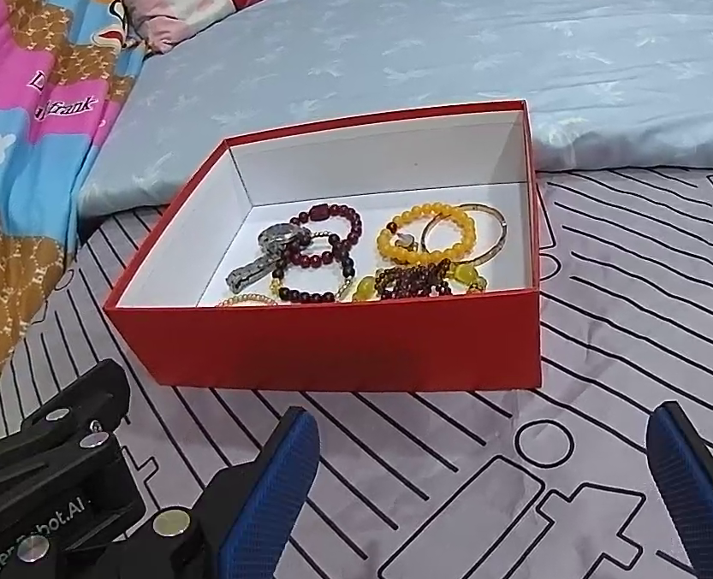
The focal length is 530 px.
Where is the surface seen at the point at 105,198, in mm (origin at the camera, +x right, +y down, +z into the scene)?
(-247, -83, 469)

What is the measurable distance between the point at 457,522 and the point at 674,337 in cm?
14.3

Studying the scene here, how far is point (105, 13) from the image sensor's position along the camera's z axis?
0.74 meters

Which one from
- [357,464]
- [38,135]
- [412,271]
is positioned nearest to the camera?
[357,464]

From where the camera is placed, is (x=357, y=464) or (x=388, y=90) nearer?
(x=357, y=464)

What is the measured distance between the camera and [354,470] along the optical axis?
0.23m

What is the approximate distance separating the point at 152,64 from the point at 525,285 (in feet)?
2.47

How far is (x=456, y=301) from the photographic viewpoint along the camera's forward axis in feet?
0.68

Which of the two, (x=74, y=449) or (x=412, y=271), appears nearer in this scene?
(x=74, y=449)

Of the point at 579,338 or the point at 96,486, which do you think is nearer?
the point at 96,486

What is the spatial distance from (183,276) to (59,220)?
0.751 ft

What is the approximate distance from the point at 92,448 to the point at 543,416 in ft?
0.63

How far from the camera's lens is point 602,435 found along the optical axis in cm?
20.9

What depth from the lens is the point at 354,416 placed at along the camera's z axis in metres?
0.26

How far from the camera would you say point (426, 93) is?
431mm

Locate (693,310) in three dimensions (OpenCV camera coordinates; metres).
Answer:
(0.176, 0.012, 0.239)

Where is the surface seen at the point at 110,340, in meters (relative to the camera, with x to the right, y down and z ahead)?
(-0.179, 0.036, 0.353)

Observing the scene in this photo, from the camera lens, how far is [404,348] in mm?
234

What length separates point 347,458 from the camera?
24.1 cm

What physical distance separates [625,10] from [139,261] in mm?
593

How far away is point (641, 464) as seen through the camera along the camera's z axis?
193mm

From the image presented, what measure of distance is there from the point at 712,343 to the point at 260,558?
0.24 m

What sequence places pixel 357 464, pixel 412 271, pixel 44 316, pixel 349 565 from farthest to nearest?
pixel 44 316
pixel 412 271
pixel 357 464
pixel 349 565
